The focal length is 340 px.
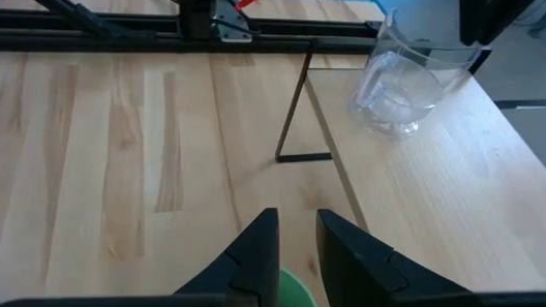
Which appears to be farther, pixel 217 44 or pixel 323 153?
pixel 217 44

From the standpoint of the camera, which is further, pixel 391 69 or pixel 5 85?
pixel 5 85

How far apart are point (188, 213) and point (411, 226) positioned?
23.8cm

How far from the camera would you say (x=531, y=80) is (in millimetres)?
2403

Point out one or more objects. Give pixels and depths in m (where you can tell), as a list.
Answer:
- clear glass cup [398,84]
- shelf [441,187]: 0.267 m

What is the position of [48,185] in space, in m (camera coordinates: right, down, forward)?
(-0.247, 0.035, 0.367)

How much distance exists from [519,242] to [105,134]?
44.1 cm

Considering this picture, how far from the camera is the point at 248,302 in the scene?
0.130 feet

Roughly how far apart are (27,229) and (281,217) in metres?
0.265

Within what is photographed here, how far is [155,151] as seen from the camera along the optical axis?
0.420 metres

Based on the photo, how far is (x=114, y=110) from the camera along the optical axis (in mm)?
448

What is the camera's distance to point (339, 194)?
428 millimetres

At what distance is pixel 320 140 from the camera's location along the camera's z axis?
48.1 centimetres

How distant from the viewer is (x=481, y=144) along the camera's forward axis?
309mm

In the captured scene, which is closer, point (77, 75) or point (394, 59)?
point (394, 59)

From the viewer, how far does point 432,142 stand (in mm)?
298

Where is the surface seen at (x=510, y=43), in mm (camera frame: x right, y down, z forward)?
(1876, -865, 2668)

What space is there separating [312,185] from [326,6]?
0.449 metres
